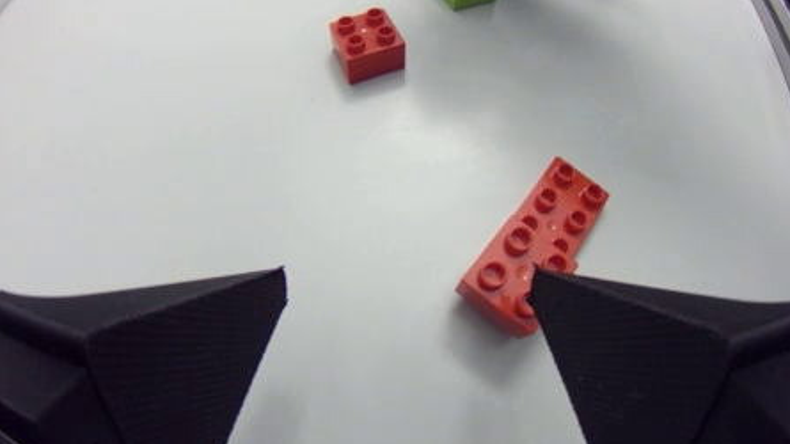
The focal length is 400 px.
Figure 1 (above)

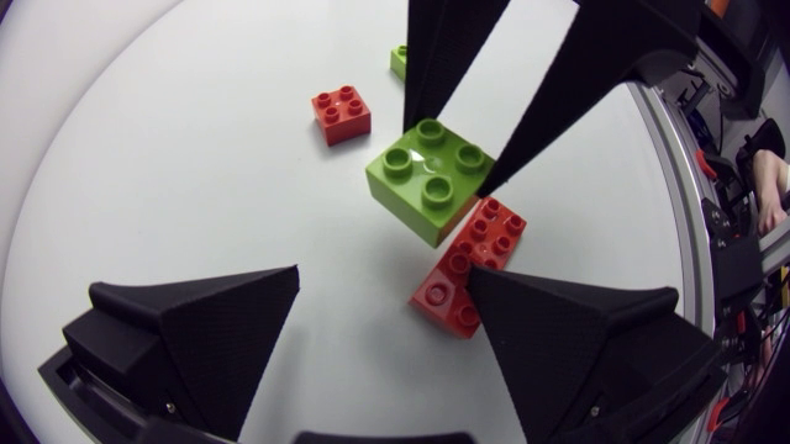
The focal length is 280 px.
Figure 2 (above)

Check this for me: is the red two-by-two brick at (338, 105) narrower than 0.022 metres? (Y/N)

N

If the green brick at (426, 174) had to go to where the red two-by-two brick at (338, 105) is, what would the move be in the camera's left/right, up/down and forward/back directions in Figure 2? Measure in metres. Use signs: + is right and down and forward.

-0.042, -0.054, +0.088

